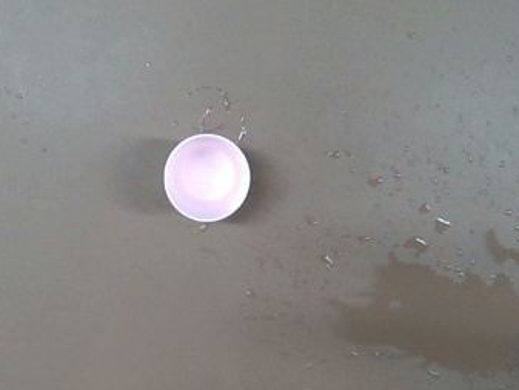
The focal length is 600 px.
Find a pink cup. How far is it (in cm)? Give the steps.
Location: (207, 170)
Opposite edges: (207, 134), (207, 221)
Apparent span = 221 - 134 = 87 px
Real span: about 7.8 cm
Depth = focal length * real span / apparent span = 600 * 7.8 / 87 = 53.8 cm
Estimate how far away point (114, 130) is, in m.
0.60
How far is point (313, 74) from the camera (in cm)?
58.9
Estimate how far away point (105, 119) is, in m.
0.60
